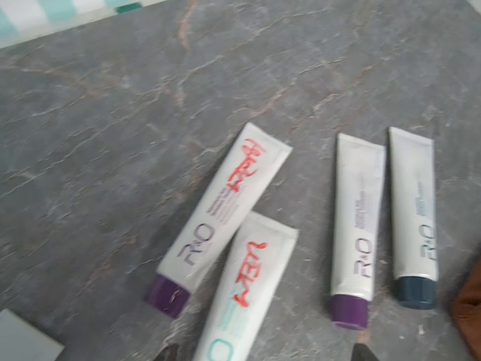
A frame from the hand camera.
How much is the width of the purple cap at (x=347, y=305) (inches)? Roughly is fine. 1
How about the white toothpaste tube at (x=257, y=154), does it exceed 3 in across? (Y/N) N
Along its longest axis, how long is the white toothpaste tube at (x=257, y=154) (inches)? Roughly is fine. 6
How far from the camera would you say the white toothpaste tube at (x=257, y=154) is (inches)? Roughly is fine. 9
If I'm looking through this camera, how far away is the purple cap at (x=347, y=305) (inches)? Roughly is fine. 7
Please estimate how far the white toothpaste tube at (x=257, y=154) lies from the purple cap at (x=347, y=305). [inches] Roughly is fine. 5
